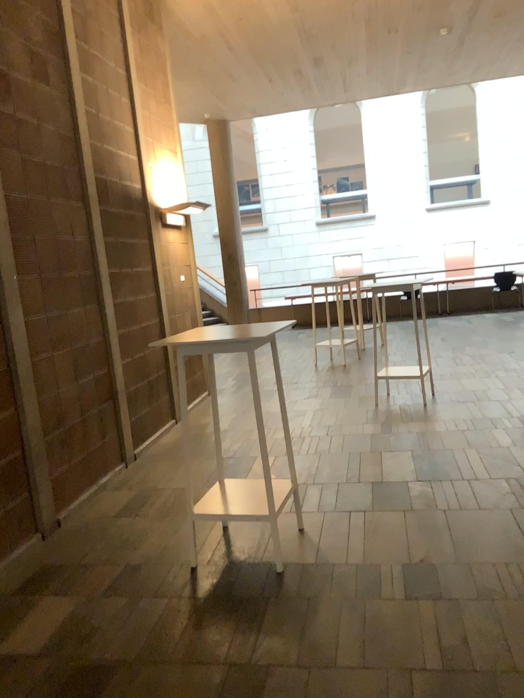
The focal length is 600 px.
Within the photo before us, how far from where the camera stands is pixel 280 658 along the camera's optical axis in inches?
90.1

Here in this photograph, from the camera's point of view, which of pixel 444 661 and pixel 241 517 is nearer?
pixel 444 661

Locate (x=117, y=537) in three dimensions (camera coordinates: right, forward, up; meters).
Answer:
(-0.85, 3.50, -1.10)

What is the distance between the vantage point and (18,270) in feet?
11.5

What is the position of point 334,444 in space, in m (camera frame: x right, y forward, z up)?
(0.58, 4.78, -0.76)

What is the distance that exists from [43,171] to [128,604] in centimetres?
276

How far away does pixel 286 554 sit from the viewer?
308 cm

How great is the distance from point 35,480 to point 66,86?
286 centimetres

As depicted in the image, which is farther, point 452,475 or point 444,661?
point 452,475

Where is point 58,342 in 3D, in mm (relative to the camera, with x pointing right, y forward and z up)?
(-1344, 3924, 40)

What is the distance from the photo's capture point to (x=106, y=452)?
450 cm

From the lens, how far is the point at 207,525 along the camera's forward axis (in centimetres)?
317

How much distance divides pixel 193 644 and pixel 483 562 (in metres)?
1.39

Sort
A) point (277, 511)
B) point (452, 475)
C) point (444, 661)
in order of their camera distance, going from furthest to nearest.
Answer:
point (452, 475) → point (277, 511) → point (444, 661)

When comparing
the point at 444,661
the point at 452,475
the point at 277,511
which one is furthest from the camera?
the point at 452,475

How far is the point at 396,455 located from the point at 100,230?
112 inches

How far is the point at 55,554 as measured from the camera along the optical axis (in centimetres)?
334

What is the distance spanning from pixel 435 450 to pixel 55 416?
106 inches

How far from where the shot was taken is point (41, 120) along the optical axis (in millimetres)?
3960

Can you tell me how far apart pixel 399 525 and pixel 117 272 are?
3.05m

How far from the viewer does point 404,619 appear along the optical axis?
2455 mm

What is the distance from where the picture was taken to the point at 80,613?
108 inches
